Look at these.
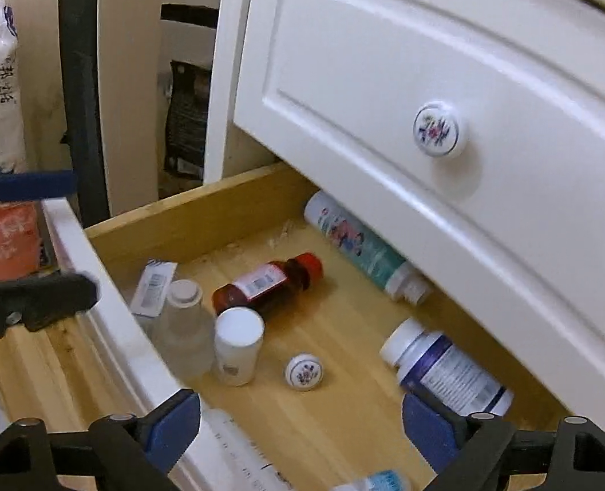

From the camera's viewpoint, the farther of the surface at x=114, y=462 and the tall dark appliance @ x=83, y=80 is the tall dark appliance @ x=83, y=80.
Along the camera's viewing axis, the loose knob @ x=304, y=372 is 318 mm out.
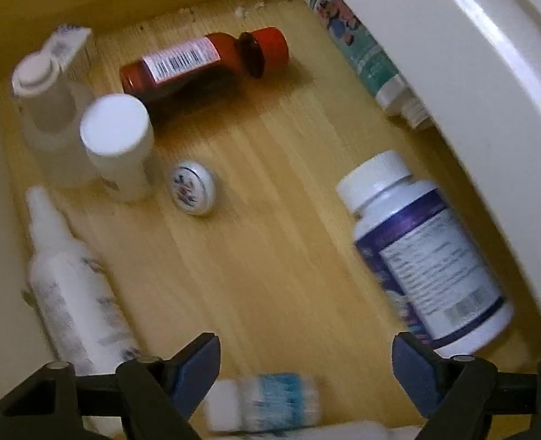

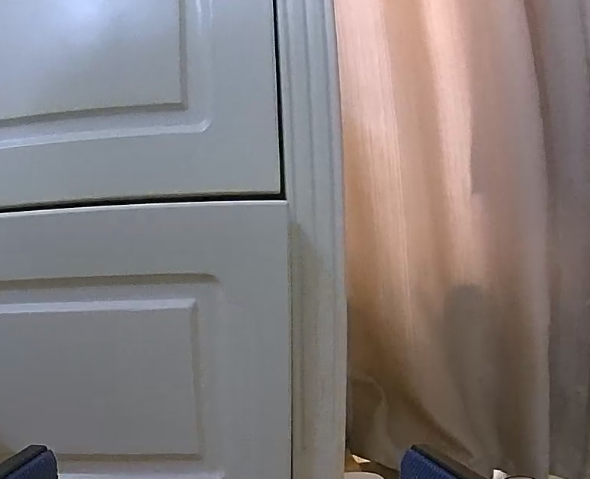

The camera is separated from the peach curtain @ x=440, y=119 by 850 mm.
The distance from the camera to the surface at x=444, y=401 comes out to 819 mm.
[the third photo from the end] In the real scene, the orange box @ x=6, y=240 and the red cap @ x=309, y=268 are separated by 488 mm, point to point.
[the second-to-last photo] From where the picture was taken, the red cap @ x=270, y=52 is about 235 mm away.
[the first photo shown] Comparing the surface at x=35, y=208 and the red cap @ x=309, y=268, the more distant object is the surface at x=35, y=208.
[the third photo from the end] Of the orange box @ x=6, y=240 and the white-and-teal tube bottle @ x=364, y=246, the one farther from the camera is the orange box.
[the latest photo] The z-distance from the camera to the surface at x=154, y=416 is 302 mm.
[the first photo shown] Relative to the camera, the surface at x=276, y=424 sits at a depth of 295 mm.
